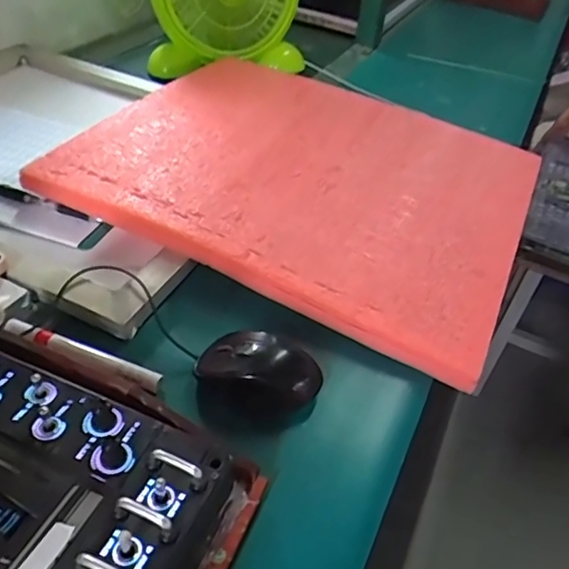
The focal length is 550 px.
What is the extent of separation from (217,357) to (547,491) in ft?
4.674

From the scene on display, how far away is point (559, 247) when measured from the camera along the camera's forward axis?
101.2cm

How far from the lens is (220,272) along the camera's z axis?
1.699 ft

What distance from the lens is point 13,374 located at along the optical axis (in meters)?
0.359

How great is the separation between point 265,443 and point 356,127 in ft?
1.500

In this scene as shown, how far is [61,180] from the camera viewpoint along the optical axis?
0.565 m

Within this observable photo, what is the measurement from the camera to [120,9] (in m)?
1.013

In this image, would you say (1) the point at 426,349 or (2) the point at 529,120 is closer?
(1) the point at 426,349

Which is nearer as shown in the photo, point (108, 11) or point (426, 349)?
point (426, 349)

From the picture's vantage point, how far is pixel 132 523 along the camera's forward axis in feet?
0.953

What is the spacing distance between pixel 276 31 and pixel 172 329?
64.0 cm

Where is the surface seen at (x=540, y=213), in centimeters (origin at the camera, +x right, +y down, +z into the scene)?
(47.9, -13.3, 102.6)

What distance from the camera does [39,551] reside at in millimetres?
278

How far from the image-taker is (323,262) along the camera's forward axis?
52.8cm

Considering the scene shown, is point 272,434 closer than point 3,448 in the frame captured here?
No

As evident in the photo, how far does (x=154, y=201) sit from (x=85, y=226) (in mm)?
82

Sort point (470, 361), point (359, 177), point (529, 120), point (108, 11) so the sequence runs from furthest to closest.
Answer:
point (529, 120)
point (108, 11)
point (359, 177)
point (470, 361)

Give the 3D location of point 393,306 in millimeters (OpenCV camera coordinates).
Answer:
(100, 20, 499)

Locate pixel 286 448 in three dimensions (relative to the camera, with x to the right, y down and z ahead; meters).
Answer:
(0.002, 0.125, 0.415)

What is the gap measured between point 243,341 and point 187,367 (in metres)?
0.053

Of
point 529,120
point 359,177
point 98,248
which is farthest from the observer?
point 529,120

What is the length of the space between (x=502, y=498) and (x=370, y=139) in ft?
4.053

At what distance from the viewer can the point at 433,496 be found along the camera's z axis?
1.527 meters
